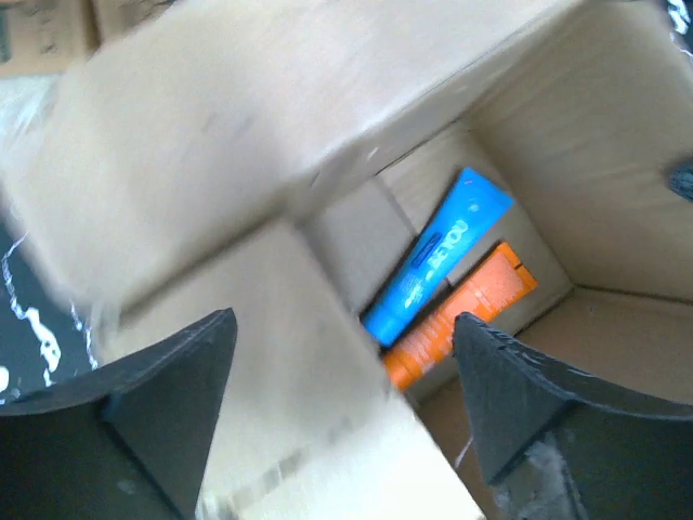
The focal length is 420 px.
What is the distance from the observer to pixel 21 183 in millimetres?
147

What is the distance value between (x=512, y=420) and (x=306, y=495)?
4.24 inches

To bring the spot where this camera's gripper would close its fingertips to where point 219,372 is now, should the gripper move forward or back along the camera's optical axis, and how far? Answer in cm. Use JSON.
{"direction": "back", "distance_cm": 1.8}

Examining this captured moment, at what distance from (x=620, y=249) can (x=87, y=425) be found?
31.3 cm

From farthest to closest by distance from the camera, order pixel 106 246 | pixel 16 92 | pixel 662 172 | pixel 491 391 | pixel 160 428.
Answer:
pixel 16 92, pixel 662 172, pixel 106 246, pixel 491 391, pixel 160 428

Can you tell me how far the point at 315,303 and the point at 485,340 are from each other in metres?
0.074

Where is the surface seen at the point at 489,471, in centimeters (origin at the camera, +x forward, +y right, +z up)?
(11.2, 3.8, -5.6)

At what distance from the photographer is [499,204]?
32.6cm

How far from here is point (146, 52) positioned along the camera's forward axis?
152 millimetres

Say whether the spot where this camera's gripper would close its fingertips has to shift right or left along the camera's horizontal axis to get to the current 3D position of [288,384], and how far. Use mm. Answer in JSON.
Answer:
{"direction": "left", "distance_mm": 22}

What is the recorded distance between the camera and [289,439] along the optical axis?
16.9 cm

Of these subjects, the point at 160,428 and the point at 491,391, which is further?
the point at 491,391

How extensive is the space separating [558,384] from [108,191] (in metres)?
0.152

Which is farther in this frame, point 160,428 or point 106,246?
point 106,246

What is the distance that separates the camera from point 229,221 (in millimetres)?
155

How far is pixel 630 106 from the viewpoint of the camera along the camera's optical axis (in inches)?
7.99

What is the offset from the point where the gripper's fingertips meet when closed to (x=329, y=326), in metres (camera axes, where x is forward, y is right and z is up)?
(0.021, -0.005, -0.006)

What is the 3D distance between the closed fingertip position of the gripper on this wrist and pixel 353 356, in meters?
0.029

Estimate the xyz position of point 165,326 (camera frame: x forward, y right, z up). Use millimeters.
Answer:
(164, -71, -24)

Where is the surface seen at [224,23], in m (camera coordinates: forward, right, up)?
(0.154, -0.045, 0.088)

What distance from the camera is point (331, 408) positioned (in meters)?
0.170

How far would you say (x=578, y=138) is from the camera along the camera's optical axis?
24.5 centimetres

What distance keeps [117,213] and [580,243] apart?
1.009ft

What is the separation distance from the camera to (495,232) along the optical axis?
356 millimetres

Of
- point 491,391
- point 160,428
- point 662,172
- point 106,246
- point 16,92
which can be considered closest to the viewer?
point 160,428

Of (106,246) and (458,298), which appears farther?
(458,298)

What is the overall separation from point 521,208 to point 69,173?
32.1 cm
